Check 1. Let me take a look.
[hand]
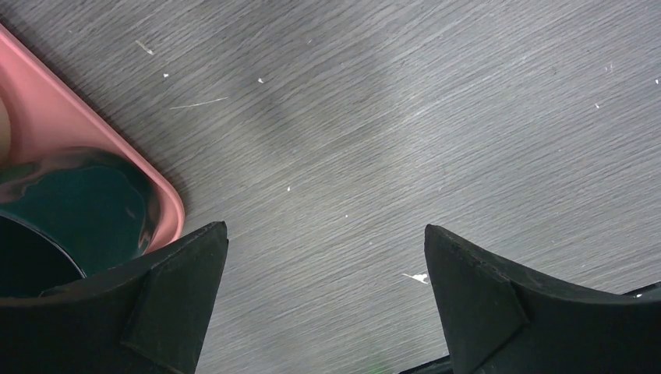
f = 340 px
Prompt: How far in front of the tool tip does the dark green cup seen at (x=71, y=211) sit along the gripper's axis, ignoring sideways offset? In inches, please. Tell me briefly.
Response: 0.5 in from the fingertips.

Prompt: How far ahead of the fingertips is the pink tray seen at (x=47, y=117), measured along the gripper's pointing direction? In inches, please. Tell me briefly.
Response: 3.3 in forward.

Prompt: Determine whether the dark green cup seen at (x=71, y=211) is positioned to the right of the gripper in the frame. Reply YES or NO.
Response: NO

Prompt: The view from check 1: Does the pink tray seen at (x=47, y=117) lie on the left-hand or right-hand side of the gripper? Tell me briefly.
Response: That's left.

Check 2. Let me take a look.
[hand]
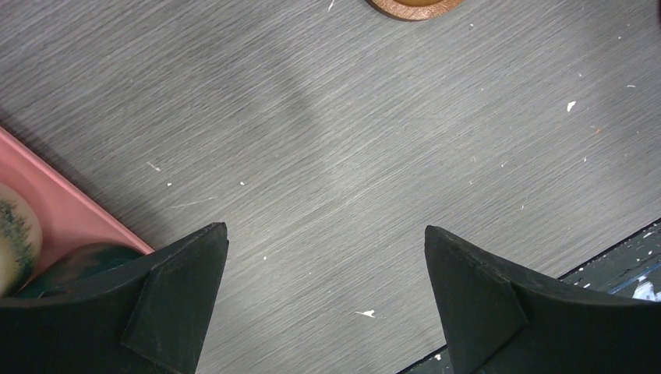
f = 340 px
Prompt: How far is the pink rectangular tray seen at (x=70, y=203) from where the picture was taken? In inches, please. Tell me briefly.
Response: It's roughly 10.0 in from the lens.

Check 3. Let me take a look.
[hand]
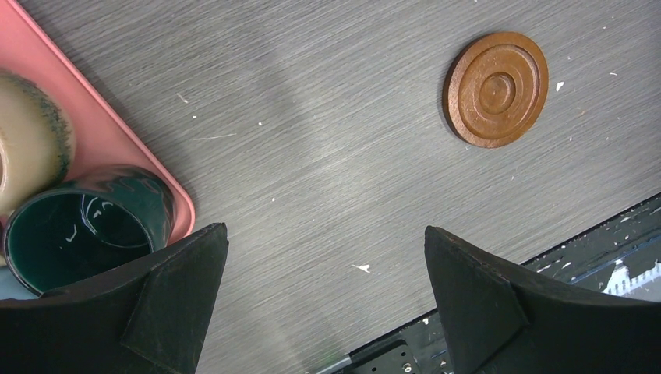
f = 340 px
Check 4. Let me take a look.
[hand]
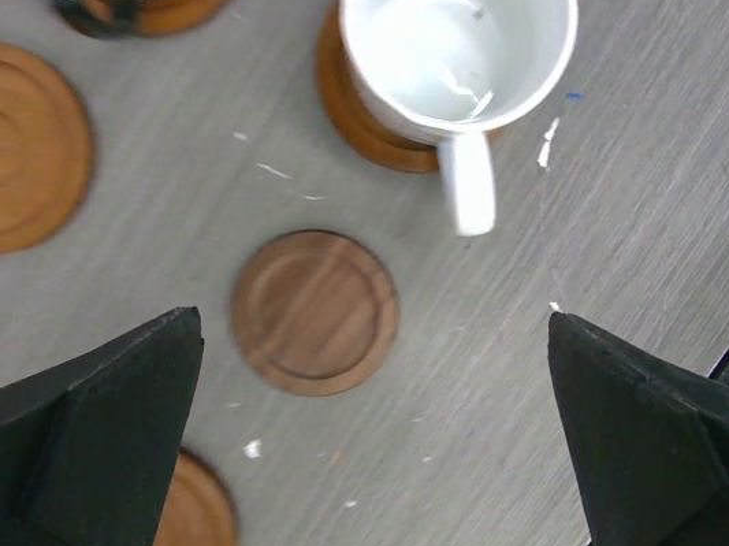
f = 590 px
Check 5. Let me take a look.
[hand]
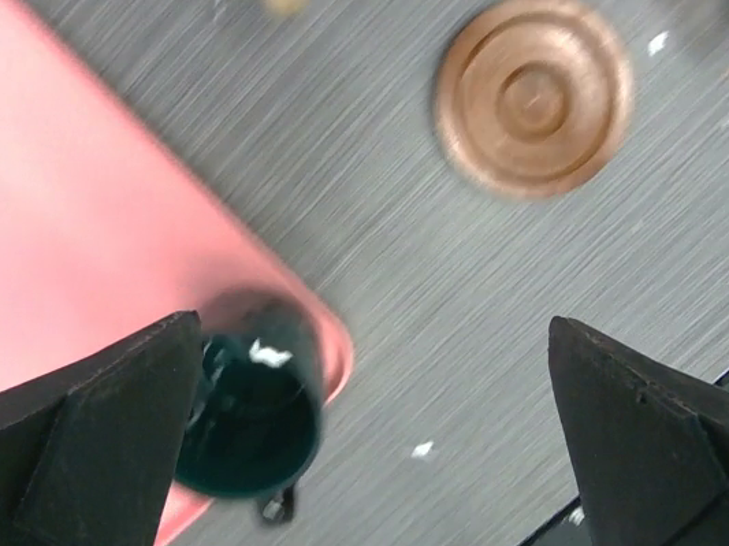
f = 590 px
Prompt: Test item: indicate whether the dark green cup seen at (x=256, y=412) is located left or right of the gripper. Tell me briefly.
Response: Left for the dark green cup seen at (x=256, y=412).

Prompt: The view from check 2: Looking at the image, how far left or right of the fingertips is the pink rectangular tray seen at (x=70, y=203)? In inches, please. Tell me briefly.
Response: Looks like 7.7 in to the left.

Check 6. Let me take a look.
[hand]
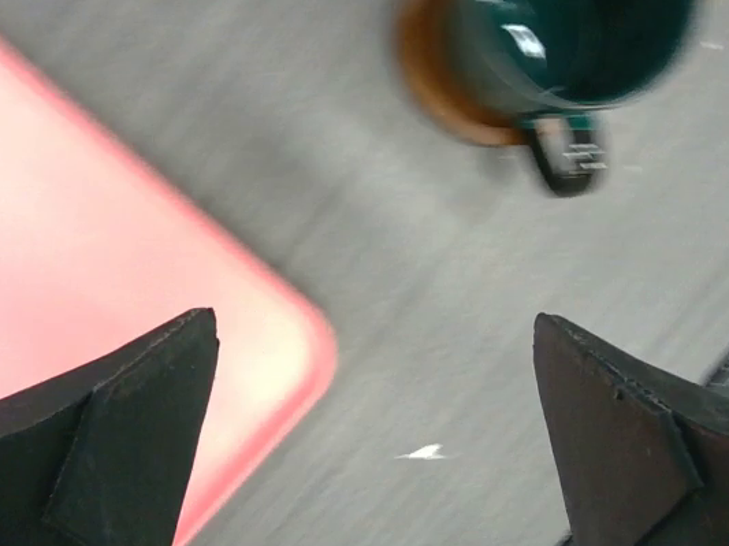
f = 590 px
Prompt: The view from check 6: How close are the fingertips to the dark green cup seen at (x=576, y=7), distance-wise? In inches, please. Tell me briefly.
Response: Approximately 8.2 in.

